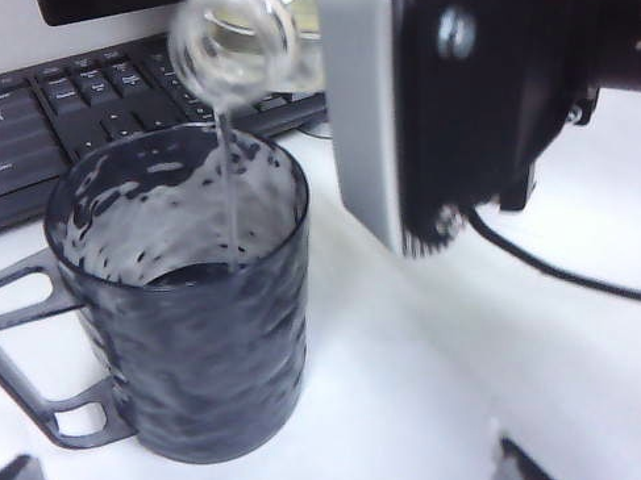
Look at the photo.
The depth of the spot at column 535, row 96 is 13.7cm.
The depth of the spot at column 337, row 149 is 13.9cm.
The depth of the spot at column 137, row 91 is 34.9cm.
